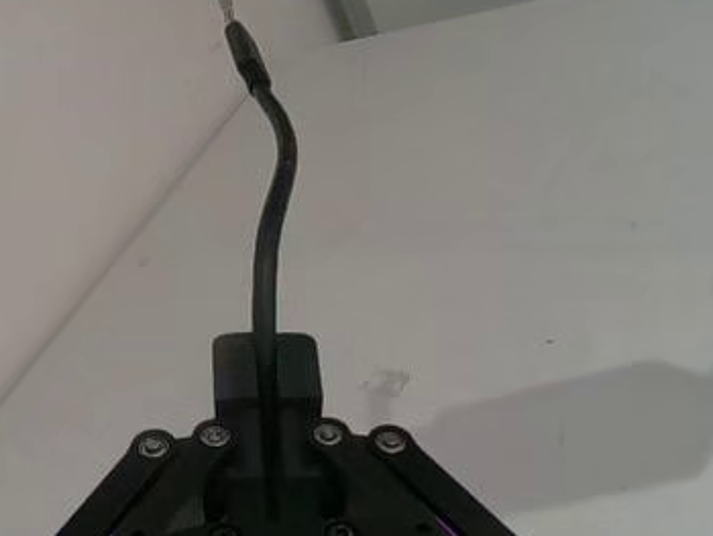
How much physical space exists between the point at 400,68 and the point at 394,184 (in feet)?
0.667

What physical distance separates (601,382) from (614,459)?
1.82 inches

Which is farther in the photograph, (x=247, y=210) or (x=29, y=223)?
(x=247, y=210)

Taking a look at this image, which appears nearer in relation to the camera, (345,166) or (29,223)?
(29,223)

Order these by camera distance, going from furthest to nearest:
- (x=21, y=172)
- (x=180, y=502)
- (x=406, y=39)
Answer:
(x=406, y=39) > (x=21, y=172) > (x=180, y=502)

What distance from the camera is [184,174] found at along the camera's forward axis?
0.757 metres

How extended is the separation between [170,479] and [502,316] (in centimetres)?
34.0

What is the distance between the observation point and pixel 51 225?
61.0cm

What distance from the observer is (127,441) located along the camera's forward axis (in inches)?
18.64

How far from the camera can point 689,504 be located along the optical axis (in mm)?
335

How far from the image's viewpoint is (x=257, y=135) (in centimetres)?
76.2

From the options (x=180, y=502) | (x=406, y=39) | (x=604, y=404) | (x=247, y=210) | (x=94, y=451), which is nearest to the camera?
(x=180, y=502)

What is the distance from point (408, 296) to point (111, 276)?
10.91 inches

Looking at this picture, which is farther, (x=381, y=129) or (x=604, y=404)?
(x=381, y=129)

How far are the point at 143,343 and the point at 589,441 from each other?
1.024 ft

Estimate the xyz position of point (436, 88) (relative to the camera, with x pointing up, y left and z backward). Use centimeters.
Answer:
(15.1, -6.5, -70.3)

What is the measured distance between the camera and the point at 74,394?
1.744 feet

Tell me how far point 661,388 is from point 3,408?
42.7cm

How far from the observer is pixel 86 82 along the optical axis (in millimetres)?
648

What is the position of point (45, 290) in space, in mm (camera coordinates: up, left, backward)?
(-17, 243, -602)

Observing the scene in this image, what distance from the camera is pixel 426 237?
53.9 centimetres

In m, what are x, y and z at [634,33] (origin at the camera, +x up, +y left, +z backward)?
(0.178, -0.209, -0.657)

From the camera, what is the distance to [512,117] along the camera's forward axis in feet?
2.041
